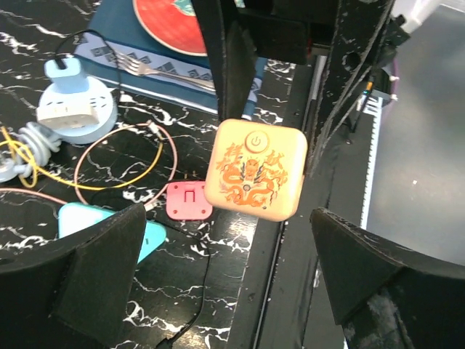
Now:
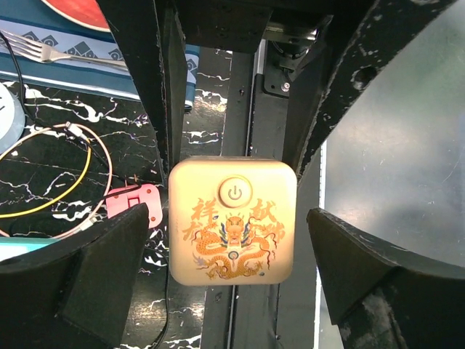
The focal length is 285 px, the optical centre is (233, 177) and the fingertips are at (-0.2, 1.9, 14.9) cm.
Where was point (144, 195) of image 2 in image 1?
[198, 190]
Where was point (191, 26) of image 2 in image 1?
[258, 41]
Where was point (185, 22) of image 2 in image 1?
[254, 37]
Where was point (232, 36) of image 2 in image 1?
[285, 48]
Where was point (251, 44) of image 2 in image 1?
[298, 55]
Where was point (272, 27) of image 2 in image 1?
[317, 44]
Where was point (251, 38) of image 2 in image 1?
[298, 49]
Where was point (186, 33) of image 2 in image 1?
[256, 47]
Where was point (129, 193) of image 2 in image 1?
[187, 186]
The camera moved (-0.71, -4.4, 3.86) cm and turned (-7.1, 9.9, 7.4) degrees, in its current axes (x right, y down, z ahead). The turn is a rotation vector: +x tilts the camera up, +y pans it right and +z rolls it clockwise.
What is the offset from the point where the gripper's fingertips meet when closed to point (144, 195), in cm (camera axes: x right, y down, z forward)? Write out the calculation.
Match in image 1: (198, 190)
Lens distortion: small
Corrected for the turn = (198, 190) rotated by (7.1, -9.9, -7.4) degrees = (146, 162)
Parallax in y = 162 - 195 = -33 px
Pixels from centre = 162 - 177 = -15 px
Depth = (focal length * move down - pixels from centre * move ahead) / parallax = (285 * (-4.4) - (-15) * 3.86) / (-33) = (-1254 - (-57.9)) / (-33) = -1196.1 / (-33) = 36.2 cm
Right of the camera ~ -11.4 cm
Down from the camera ~ 2.4 cm
Offset = (right, down, depth) - fingertips = (-11.4, 2.4, 36.2) - (-0.2, 1.9, 14.9) = (-11.2, 0.5, 21.3) cm
Between the fingers? no
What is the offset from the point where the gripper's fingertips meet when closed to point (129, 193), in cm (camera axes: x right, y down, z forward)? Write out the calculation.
Match in image 1: (187, 186)
Lens distortion: small
Corrected for the turn = (187, 186) rotated by (7.1, -9.9, -7.4) degrees = (134, 160)
Parallax in y = 160 - 193 = -33 px
Pixels from centre = 160 - 177 = -17 px
Depth = (focal length * move down - pixels from centre * move ahead) / parallax = (285 * (-4.4) - (-17) * 3.86) / (-33) = (-1254 - (-65.62)) / (-33) = -1188.38 / (-33) = 36.0 cm
Right of the camera = (x - centre x) * depth / focal length = (129 - 233) * 36.0 / 285 = -13.1 cm
Down from the camera = (y - centre y) * depth / focal length = (193 - 177) * 36.0 / 285 = 2.0 cm
Offset = (right, down, depth) - fingertips = (-13.1, 2.0, 36.0) - (-0.2, 1.9, 14.9) = (-12.9, 0.1, 21.1) cm
Between the fingers? no
